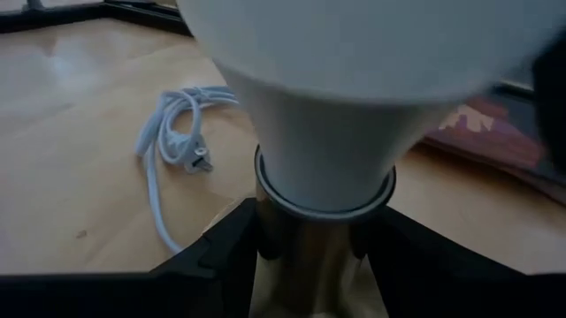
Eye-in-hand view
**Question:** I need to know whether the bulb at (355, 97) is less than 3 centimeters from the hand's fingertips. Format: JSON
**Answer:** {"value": false}

